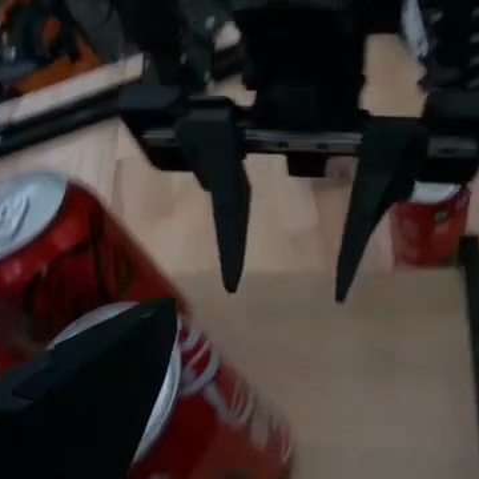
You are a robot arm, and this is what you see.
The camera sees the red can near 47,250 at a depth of 188 millimetres.
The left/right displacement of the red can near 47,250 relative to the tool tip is 118 millimetres left.
